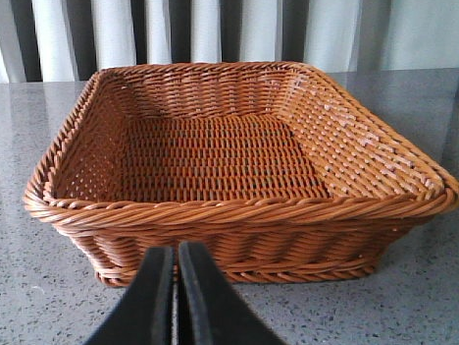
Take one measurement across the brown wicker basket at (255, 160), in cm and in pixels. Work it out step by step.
Physical span ≈ 24.4 cm
Edges: (32, 176), (443, 169)
Apparent span = sqrt((443 - 32)^2 + (176 - 169)^2) = 411 px
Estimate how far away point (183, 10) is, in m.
0.743
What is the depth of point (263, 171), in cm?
42.3
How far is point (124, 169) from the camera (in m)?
0.426
